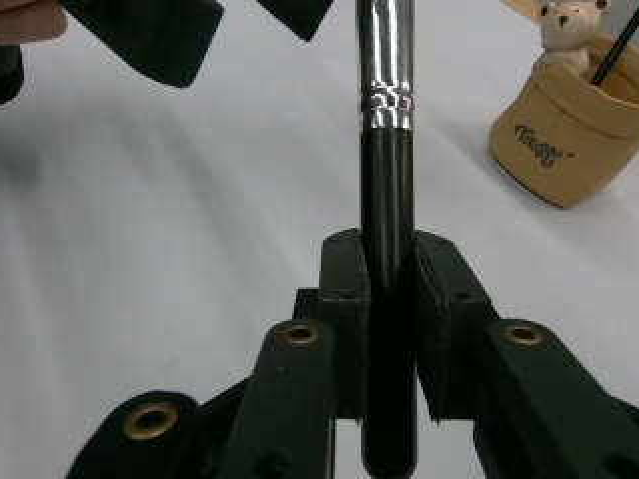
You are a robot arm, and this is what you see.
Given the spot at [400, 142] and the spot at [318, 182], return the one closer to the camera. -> spot at [400, 142]
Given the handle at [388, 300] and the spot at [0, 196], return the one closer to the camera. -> handle at [388, 300]
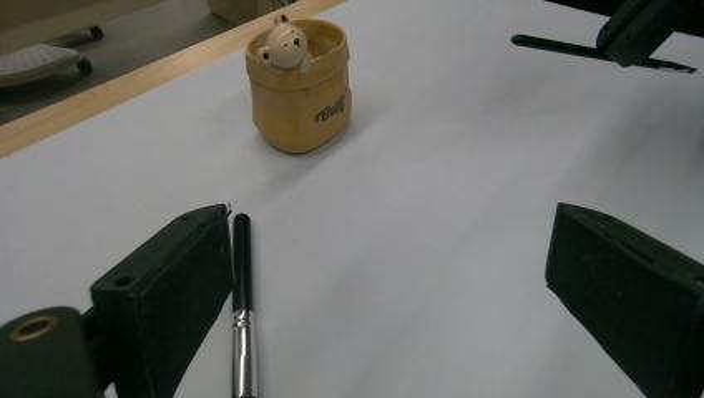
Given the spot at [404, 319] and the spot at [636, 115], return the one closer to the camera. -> spot at [404, 319]
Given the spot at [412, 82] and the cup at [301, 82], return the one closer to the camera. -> cup at [301, 82]
